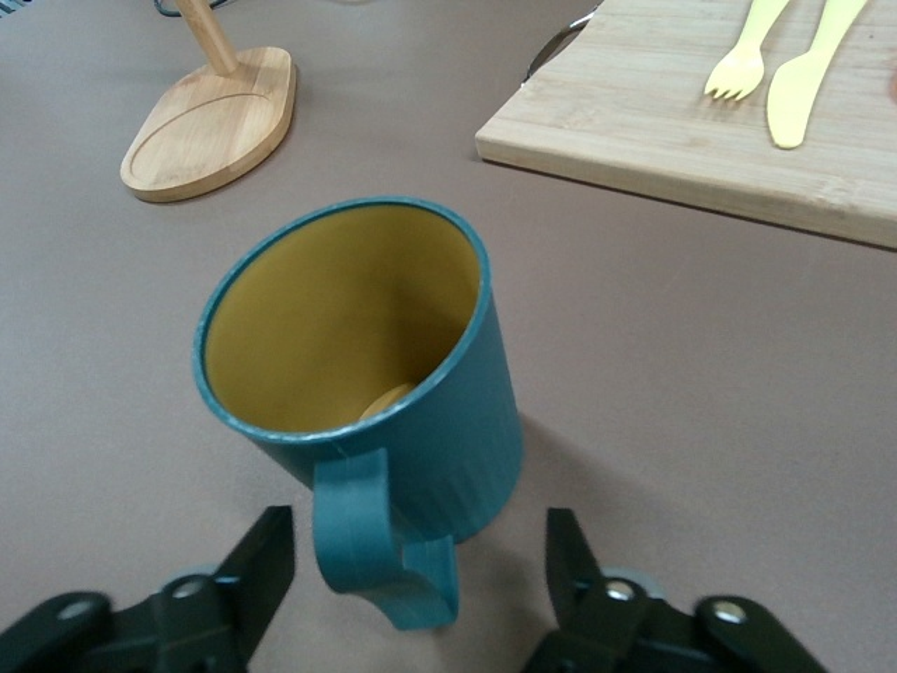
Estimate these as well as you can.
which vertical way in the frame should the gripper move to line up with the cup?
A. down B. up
B
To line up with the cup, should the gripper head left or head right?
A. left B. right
A
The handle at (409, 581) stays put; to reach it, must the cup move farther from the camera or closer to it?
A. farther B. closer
B
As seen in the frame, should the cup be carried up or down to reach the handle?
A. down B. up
A
